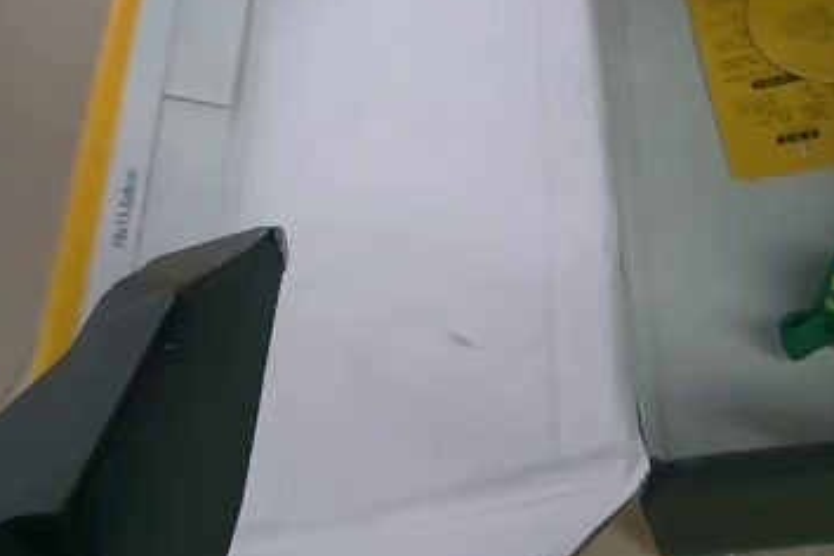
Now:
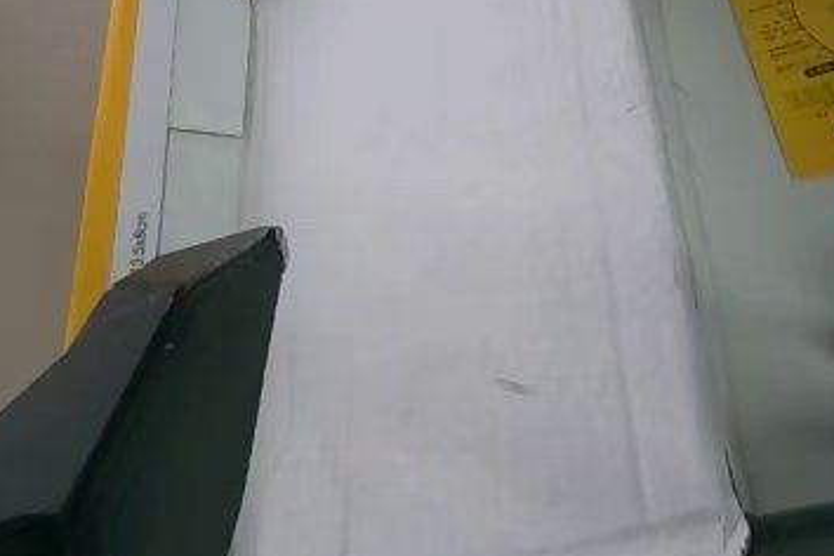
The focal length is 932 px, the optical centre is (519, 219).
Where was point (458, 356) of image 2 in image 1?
[405, 311]
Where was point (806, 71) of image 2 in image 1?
[753, 84]
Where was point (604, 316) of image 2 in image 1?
[540, 277]
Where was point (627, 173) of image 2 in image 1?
[573, 150]
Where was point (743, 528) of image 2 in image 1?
[644, 464]
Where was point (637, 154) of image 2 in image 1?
[582, 133]
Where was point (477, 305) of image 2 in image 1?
[427, 264]
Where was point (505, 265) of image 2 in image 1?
[456, 229]
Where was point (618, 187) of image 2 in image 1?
[563, 162]
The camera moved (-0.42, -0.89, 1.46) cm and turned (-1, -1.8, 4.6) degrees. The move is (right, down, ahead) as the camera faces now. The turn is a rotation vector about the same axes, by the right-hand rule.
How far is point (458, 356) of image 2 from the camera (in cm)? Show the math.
Same point in image 1: (405, 311)
Lens distortion: small
With the camera's turn undone = (405, 311) rotated by (1, 1.8, -4.6) degrees = (442, 302)
Shift in y = 302 - 356 = -54 px
Pixels from centre = 302 - 219 = 83 px
Depth = (focal length · move down - pixels from centre · move ahead) / shift = (932 · (-0.89) - 83 · 1.46) / (-54) = (-829.48 - 121.18) / (-54) = -950.66 / (-54) = 17.6 cm
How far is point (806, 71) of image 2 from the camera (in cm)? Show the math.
Same point in image 1: (753, 84)
Lens distortion: small
With the camera's turn undone = (753, 84) rotated by (1, 1.8, -4.6) degrees = (773, 46)
Shift in x = 773 - 806 = -33 px
Pixels from centre = 773 - 519 = 254 px
Depth = (focal length · move right - pixels from centre · move ahead) / shift = (932 · (-0.42) - 254 · 1.46) / (-33) = (-391.44 - 370.84) / (-33) = -762.28 / (-33) = 23.1 cm
